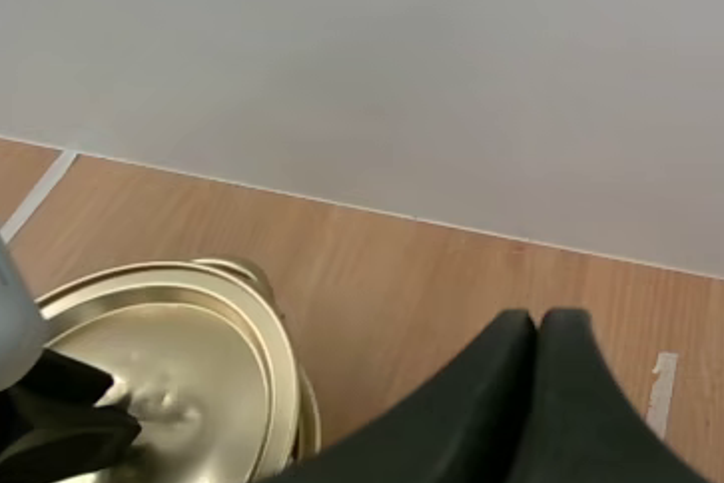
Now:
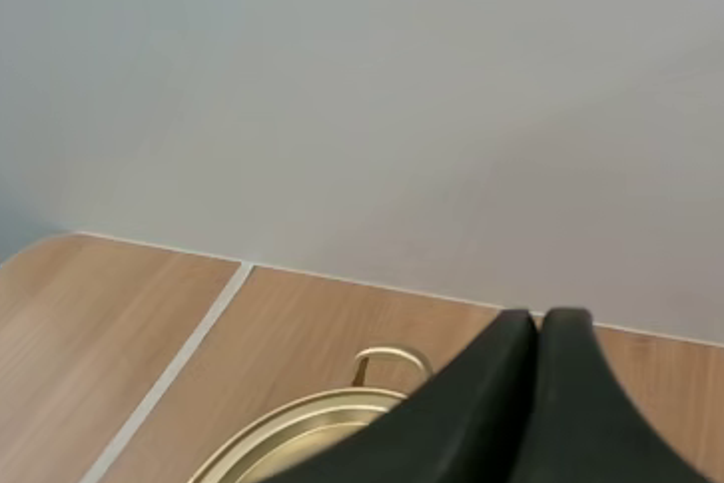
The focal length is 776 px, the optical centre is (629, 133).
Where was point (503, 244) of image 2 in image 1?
[360, 142]
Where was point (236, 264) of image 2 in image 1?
[56, 152]
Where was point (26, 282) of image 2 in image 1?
out of view
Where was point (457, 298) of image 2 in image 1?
[314, 197]
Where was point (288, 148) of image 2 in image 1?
[96, 23]
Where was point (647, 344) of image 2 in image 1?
[522, 251]
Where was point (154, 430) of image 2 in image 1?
out of view
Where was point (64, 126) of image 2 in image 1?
out of view
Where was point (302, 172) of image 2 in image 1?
[117, 52]
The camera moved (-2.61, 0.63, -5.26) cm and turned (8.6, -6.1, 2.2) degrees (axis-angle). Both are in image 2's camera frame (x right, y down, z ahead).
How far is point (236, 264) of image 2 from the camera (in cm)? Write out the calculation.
Match in image 1: (56, 152)
Lens distortion: too large to triangulate
Depth: about 64.3 cm
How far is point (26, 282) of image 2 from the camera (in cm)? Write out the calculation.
Match in image 1: out of view, so can't triangulate
Depth: about 64.4 cm
